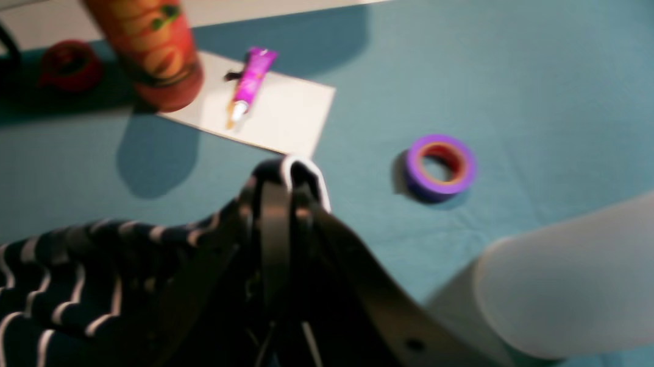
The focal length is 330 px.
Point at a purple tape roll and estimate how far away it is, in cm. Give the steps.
Pixel: (439, 146)
Endpoints: (406, 168), (475, 168)
Size in pixels = 475 - 406 = 69 px
Real size ≈ 5.1 cm
Distance from the camera = focal length · real size / size in pixels = 330 · 5.1 / 69 = 24.4 cm
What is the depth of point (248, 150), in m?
0.269
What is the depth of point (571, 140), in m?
0.270
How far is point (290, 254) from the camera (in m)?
0.098
